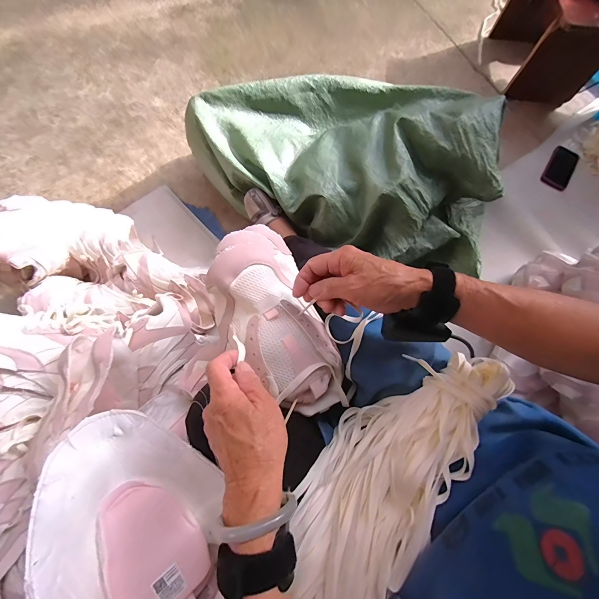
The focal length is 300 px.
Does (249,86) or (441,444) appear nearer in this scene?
(441,444)

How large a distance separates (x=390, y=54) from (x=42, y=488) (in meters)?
1.597

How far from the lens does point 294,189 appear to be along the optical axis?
751mm

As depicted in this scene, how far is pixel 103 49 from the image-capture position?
3.787ft

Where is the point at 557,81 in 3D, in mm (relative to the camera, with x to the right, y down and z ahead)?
(908, -766, 1055)

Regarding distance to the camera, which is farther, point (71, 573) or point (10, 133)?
point (10, 133)

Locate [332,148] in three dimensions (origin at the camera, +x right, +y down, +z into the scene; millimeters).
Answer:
(85, -388, 772)

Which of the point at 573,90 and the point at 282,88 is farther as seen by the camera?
the point at 573,90

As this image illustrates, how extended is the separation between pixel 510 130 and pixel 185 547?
4.768ft

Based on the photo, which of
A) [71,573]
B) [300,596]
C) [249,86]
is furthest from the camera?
[249,86]

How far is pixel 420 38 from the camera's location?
4.205 ft

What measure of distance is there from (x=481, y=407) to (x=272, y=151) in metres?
0.710

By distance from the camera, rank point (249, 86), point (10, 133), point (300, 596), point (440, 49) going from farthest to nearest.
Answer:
point (440, 49) > point (10, 133) > point (249, 86) > point (300, 596)

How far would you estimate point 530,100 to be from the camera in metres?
1.129

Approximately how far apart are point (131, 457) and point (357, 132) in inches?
31.49

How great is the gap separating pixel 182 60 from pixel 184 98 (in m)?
0.215

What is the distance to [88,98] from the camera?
1.058 m

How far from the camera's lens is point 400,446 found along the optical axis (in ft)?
1.075

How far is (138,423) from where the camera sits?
0.324 metres

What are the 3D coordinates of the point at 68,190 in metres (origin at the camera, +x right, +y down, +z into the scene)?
(-0.711, -0.334, 0.923)

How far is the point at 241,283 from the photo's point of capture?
0.343m

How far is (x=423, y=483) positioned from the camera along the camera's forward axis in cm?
31.3

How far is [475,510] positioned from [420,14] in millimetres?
1884
